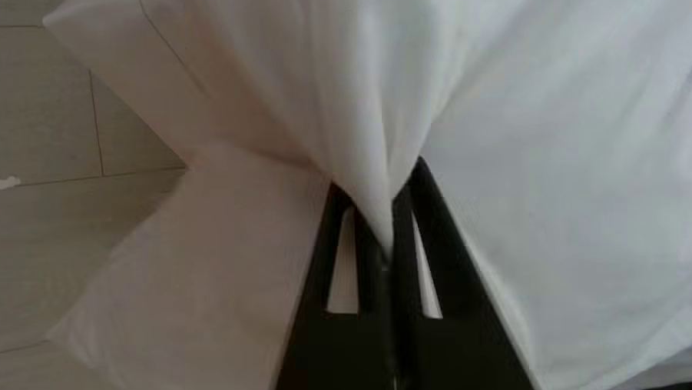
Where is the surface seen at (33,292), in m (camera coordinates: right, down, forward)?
(-0.391, 0.122, 0.617)

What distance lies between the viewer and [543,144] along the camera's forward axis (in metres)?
0.155

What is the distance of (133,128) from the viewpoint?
0.661 metres

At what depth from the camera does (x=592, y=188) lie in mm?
165

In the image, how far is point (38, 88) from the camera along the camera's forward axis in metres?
0.623

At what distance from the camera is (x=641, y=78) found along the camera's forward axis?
0.158 metres

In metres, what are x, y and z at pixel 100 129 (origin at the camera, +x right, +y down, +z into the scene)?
(-0.322, -0.086, 0.650)

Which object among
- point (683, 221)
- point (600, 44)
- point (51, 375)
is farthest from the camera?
point (51, 375)

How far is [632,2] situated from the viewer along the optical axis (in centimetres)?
15.0

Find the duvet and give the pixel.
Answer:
(379, 94)

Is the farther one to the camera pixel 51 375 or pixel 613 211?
pixel 51 375

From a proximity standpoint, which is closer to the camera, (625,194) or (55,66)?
(625,194)

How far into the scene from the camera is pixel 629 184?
0.556ft

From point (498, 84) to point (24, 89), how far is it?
2.171ft

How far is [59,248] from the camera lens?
0.630m

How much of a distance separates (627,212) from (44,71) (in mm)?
680

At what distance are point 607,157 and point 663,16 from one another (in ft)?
0.152

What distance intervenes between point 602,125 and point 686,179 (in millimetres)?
46
